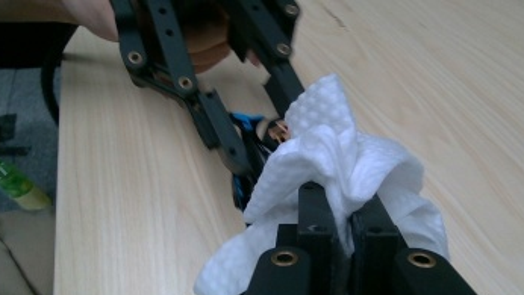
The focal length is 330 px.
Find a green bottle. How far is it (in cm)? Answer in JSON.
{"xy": [11, 182], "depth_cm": 85.2}
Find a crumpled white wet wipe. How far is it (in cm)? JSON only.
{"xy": [344, 171], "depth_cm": 9.4}
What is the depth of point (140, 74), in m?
0.145
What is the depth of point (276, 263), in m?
0.067
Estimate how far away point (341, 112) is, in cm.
10.3
